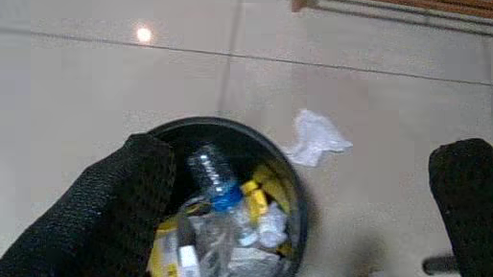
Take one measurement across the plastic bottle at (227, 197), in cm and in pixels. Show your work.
Real span ≈ 15.6 cm
Edges: (198, 149), (255, 241)
Apparent span = sqrt((255 - 198)^2 + (241 - 149)^2) = 108 px
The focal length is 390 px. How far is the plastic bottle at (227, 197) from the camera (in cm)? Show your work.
Distance from the camera = focal length * real span / apparent span = 390 * 15.6 / 108 = 56.3 cm
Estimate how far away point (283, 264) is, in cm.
51.6
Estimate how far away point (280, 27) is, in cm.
85.0
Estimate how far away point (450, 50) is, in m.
0.821
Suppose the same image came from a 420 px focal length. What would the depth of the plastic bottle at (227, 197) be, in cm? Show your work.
Distance from the camera = focal length * real span / apparent span = 420 * 15.6 / 108 = 60.7 cm
